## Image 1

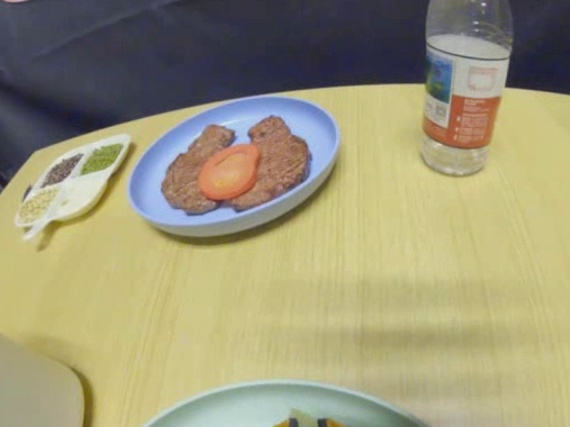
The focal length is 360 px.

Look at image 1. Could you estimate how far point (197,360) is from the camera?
The camera is 211 mm from point (197,360).
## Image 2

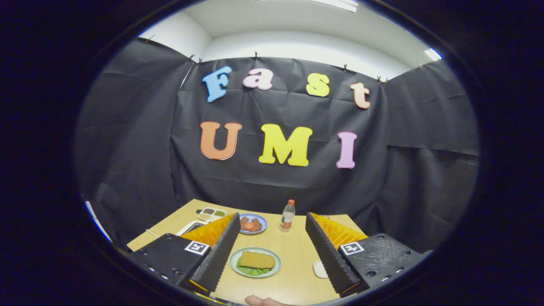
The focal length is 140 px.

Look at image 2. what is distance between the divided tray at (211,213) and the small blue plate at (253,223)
About 269 mm, straight-line.
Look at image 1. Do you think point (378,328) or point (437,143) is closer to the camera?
Point (378,328) sits closer.
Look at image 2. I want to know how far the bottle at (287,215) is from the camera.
That's 625 mm.
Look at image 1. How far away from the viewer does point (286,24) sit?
Estimated at 489 mm.
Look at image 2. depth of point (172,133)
That's 838 mm.
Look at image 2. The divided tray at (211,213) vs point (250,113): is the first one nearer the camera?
yes
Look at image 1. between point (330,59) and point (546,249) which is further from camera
That's point (330,59).
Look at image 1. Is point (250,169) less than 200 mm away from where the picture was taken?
no
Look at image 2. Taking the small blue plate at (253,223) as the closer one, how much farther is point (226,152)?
Just about 261 mm.
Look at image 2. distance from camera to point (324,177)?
The depth is 950 mm.
